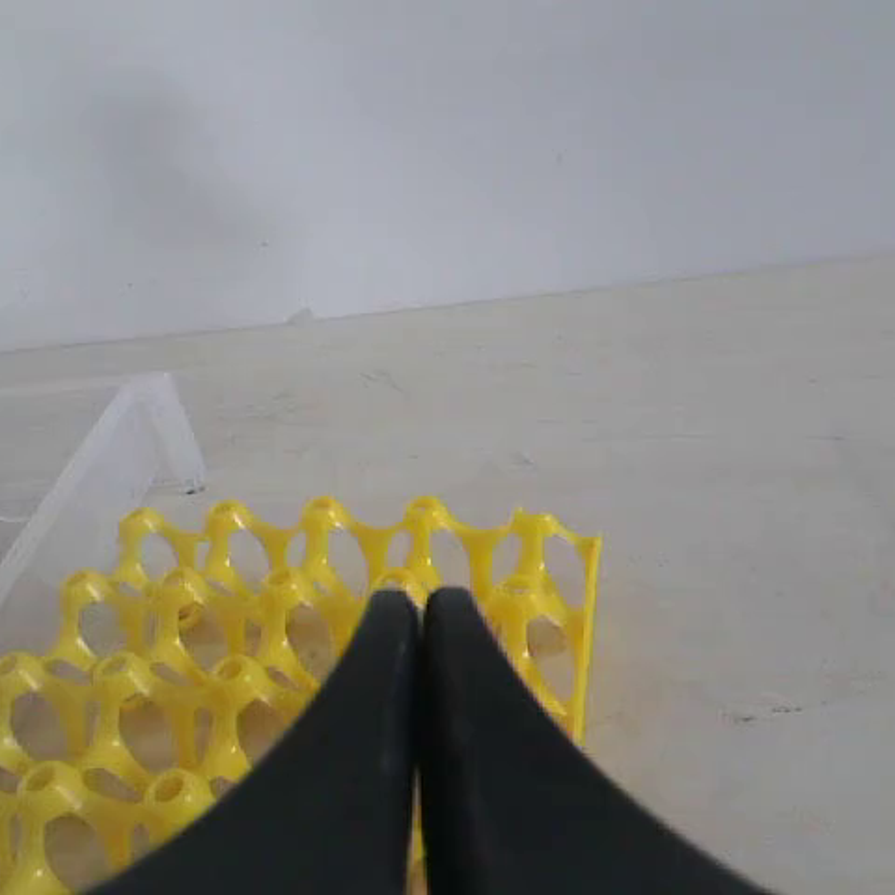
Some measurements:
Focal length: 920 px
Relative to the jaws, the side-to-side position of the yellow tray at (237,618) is 8.0 centimeters to the left.
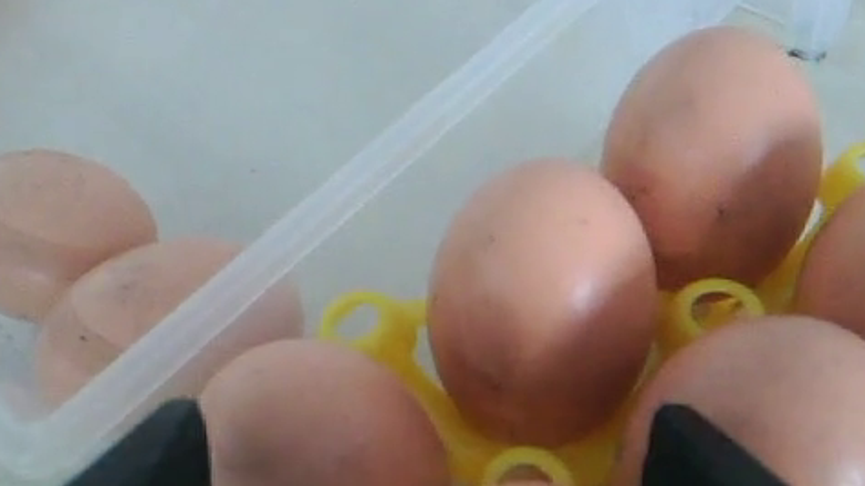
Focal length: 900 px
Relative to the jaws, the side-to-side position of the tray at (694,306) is 4.8 centimeters to the right.
